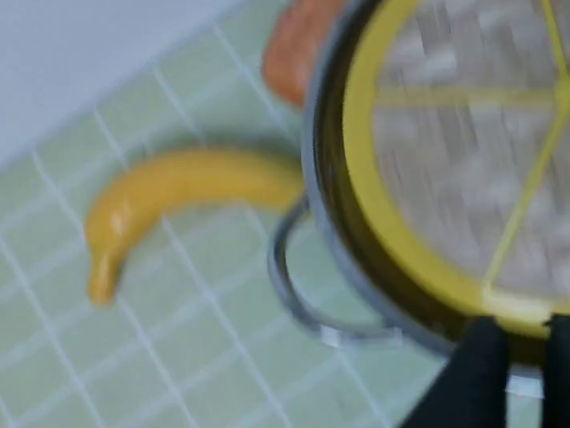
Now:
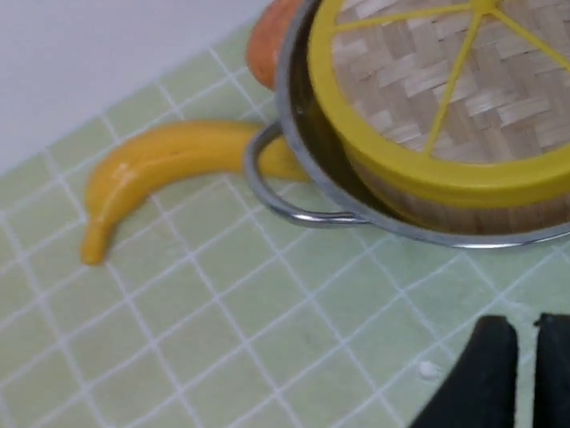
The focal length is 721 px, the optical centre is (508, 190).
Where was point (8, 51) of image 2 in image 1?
out of view
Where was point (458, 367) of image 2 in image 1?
on the gripper
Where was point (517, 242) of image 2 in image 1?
out of view
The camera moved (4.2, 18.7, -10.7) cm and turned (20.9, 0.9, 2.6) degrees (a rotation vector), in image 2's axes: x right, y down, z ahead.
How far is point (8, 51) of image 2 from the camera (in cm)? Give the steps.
Match in image 1: out of view, so can't triangulate
Depth ≈ 45.2 cm
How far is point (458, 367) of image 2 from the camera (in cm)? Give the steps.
Match in image 1: it moves with the camera, so can't triangulate
Depth ≈ 9.6 cm
